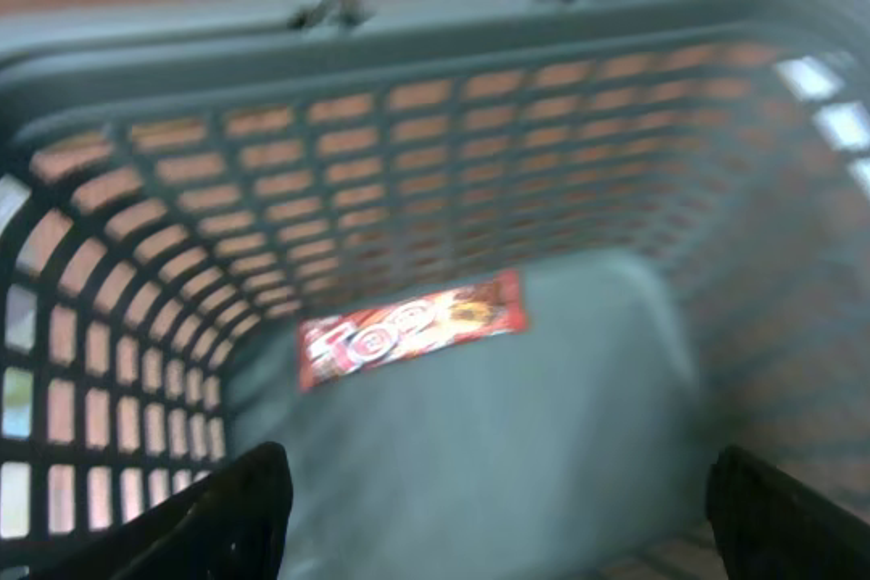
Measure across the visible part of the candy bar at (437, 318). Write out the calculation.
True size ≈ 17.3 cm
Opposite edges: (298, 357), (519, 296)
Size in the image = √((519 - 298)² + (357 - 296)²) = 229 px
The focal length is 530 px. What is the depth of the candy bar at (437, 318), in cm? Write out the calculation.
Depth = focal length × true size / size in the image = 530 × 17.3 / 229 = 40.0 cm
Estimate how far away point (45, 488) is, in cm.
19.9
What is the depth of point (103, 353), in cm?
25.1
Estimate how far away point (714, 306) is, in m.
0.394
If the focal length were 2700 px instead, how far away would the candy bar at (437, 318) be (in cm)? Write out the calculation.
Depth = focal length × true size / size in the image = 2700 × 17.3 / 229 = 204.0 cm
